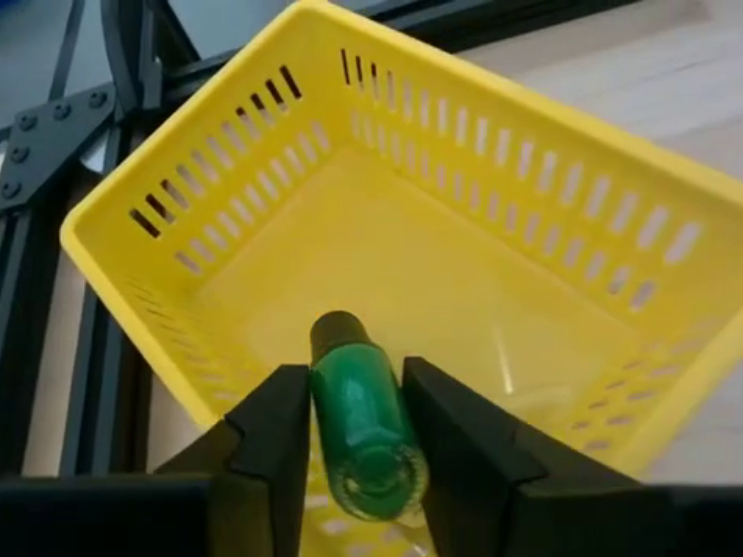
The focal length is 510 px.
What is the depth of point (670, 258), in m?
0.126
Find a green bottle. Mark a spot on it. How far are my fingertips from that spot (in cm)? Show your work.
Where the fingertips would meet: pixel (353, 374), depth ≈ 11.0 cm
Green bottle: pixel (361, 420), depth ≈ 8.6 cm
Forward = object depth − fingertip depth = 8.6 − 11.0 = -2.4 cm
Right of the fingertips ≈ -0.1 cm
Down from the fingertips ≈ 0.4 cm
Straight-line distance = √(forward² + right² + down²) = √((-2.4)² + (-0.1)² + 0.4²) = 2.4 cm
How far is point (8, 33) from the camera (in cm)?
206.6
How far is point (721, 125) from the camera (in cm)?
16.4
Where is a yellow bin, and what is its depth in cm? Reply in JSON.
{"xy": [273, 205], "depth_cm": 19.8}
